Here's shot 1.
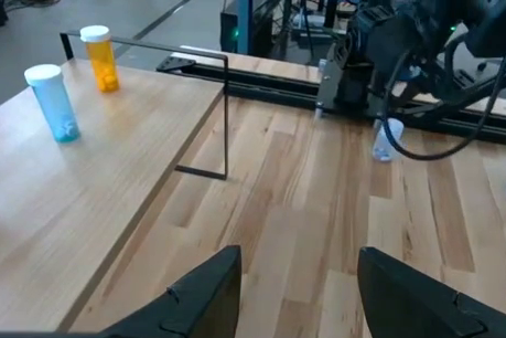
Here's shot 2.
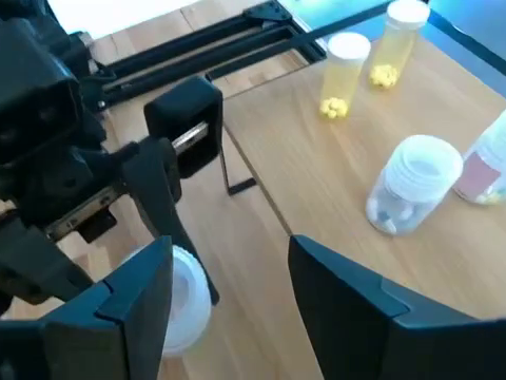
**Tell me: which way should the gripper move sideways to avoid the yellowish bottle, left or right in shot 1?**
Right

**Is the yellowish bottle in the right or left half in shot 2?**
Right

